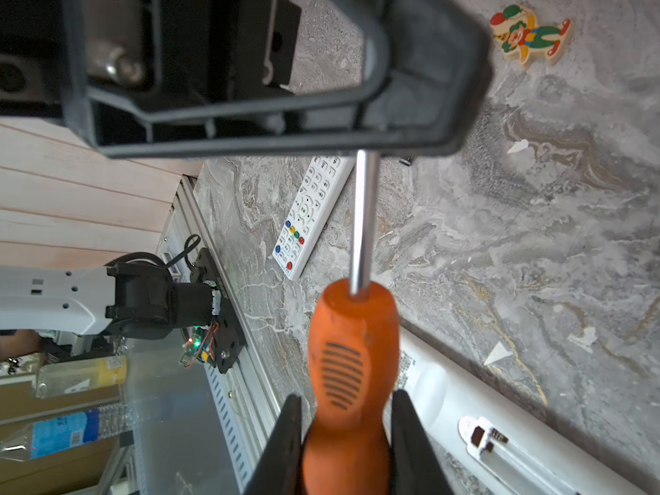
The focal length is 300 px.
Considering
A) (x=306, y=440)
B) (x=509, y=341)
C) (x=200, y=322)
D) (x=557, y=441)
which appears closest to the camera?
(x=306, y=440)

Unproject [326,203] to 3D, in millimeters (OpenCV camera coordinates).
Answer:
(-3, -42, 303)

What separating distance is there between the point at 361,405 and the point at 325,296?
0.078ft

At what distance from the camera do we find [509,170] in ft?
0.66

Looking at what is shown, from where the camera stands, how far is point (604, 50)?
169mm

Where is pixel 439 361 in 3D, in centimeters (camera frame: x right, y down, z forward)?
(7.6, 7.4, 20.5)

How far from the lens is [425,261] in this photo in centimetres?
23.8

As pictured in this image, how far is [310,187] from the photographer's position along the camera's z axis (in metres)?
0.32

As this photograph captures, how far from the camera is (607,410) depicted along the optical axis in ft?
0.51

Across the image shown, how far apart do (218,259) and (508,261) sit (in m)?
0.43

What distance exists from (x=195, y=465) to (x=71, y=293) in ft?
1.02

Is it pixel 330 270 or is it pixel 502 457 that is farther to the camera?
pixel 330 270

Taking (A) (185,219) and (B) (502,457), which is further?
(A) (185,219)

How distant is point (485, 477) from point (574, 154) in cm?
19.0

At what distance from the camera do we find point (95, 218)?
630 millimetres

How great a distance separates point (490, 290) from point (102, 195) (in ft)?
2.32

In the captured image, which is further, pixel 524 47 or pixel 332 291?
pixel 524 47

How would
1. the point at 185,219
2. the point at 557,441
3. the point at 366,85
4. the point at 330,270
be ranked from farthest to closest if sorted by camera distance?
the point at 185,219
the point at 330,270
the point at 557,441
the point at 366,85

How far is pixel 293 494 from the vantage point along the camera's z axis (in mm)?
60

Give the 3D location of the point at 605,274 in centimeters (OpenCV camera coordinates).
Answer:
(15.4, 1.4, 16.1)

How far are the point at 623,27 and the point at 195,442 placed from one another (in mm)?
641

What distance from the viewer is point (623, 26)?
0.16 meters

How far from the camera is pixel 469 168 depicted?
0.720 ft
